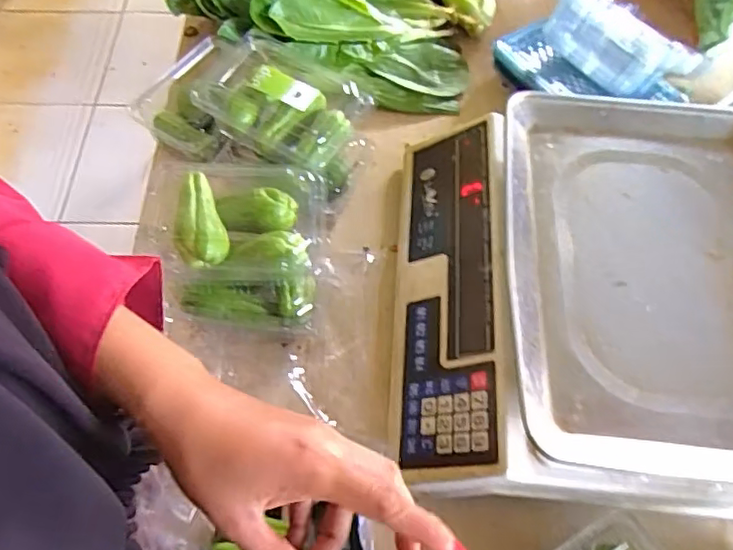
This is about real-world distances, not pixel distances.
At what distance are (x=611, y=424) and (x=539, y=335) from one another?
7.6cm

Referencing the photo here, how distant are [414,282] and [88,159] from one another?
138.2 centimetres

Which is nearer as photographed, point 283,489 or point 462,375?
point 283,489

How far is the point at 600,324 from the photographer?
45.3cm

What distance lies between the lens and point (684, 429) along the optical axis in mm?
411

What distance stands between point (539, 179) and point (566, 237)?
0.195 feet

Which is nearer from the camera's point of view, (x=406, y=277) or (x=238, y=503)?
(x=238, y=503)

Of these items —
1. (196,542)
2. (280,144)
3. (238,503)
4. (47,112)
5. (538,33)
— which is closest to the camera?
(238,503)

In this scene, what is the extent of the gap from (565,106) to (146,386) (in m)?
0.441

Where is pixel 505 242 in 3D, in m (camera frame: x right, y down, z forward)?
(0.111, -0.027, 0.478)

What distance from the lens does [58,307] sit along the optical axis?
0.292m

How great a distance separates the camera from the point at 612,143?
0.537m

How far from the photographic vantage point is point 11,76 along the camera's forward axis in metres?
1.668

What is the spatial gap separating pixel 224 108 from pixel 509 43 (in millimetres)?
357

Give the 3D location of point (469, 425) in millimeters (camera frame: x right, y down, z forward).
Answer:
(76, 112, 445)

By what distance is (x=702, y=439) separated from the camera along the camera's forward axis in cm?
40.8

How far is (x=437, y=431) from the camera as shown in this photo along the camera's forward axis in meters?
0.459

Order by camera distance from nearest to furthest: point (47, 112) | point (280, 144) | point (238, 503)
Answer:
point (238, 503) < point (280, 144) < point (47, 112)

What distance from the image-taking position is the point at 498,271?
478 mm

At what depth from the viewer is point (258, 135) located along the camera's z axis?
50.8cm

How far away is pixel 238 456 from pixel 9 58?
1890mm

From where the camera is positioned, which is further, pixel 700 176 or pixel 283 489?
pixel 700 176

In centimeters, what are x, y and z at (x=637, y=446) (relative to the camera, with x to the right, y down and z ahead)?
(18.1, 11.5, 40.5)
